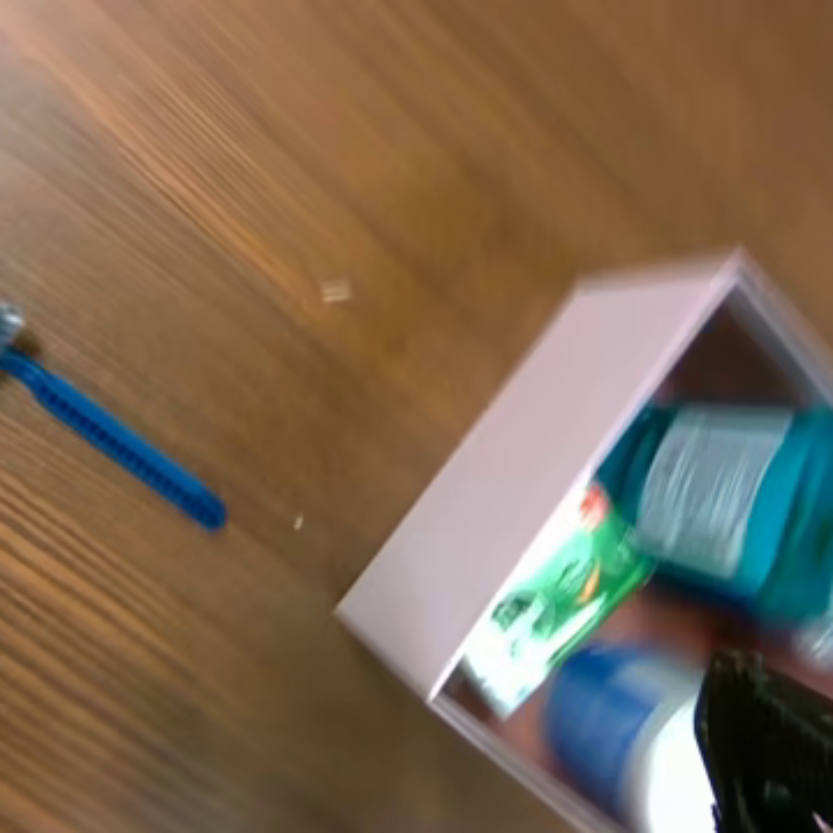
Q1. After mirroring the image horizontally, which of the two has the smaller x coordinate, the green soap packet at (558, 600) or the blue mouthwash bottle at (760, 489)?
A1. The blue mouthwash bottle

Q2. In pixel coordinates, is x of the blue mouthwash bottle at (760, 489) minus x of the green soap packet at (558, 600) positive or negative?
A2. Positive

